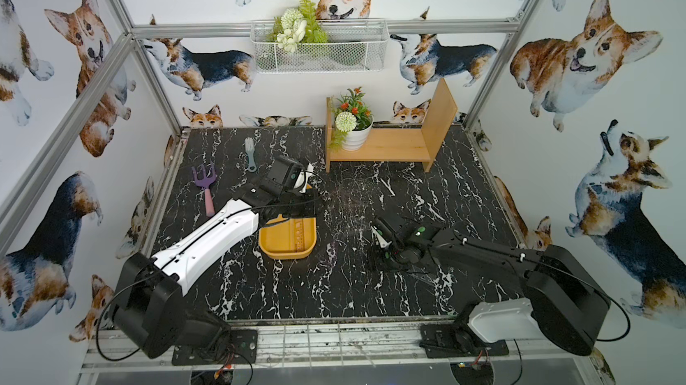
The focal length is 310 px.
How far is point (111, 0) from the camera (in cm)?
84.9
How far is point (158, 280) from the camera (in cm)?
45.8
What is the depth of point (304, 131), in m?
1.234
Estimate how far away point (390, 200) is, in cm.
102.5
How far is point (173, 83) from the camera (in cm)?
110.1
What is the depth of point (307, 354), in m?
0.743
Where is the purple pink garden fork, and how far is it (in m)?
(206, 179), 1.081 m
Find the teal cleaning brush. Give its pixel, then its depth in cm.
(249, 143), 117.9 cm
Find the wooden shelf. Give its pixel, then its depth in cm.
(384, 144), 107.9 cm
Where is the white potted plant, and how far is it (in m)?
(356, 138), 0.988 m
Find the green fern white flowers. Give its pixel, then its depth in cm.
(295, 27), 80.3 cm
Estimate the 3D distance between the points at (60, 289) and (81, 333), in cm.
15.0
